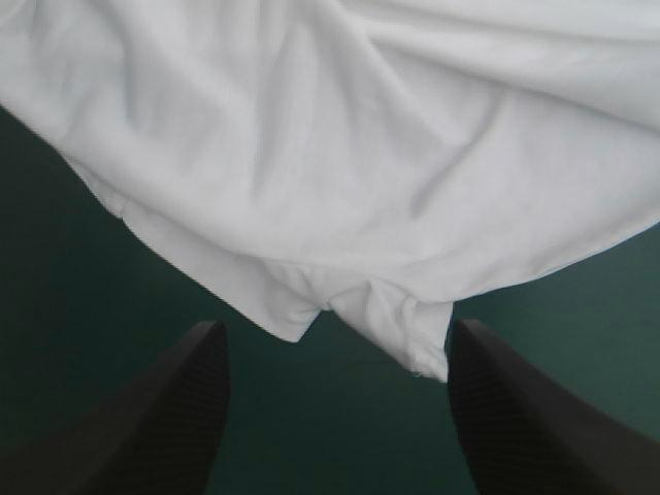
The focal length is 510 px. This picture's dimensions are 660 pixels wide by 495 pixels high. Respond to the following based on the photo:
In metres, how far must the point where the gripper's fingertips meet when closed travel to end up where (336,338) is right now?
0.17

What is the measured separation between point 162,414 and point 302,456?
23.7 centimetres

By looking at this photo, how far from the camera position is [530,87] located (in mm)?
268

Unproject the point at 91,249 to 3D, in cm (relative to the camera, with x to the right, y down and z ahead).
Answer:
(-15.5, 1.7, 33.3)

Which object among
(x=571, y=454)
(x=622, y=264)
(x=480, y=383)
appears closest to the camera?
(x=571, y=454)

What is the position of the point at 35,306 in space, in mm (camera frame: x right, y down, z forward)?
(-195, 56, 341)

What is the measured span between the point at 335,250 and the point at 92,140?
161mm

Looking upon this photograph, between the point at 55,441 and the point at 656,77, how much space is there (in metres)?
0.28

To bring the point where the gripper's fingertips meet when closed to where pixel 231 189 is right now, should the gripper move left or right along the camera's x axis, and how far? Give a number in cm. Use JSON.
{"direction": "left", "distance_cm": 5.8}

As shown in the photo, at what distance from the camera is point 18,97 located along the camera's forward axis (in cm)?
32.7

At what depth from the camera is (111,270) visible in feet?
1.08

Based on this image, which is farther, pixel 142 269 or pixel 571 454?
pixel 142 269

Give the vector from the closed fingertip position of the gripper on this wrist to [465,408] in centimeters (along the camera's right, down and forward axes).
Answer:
(2.7, 0.7, -1.4)

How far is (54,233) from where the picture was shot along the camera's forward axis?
340mm

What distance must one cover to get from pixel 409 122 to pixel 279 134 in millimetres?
73

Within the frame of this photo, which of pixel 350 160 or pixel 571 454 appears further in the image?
pixel 350 160

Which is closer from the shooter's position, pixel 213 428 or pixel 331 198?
pixel 213 428

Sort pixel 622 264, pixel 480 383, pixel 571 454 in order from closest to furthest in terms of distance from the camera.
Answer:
pixel 571 454
pixel 480 383
pixel 622 264

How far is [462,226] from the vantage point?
0.27m

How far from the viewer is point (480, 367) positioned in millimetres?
99

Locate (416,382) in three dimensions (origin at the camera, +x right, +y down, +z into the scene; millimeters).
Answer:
(47, 88, 281)

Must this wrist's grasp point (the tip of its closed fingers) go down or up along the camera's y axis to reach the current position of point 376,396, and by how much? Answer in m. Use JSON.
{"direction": "down", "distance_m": 0.065}

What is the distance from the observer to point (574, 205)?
0.26m

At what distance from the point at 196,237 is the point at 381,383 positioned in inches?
5.38

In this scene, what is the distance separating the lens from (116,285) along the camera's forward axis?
327mm

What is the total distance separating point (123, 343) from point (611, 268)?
0.936ft

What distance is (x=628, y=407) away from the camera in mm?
256
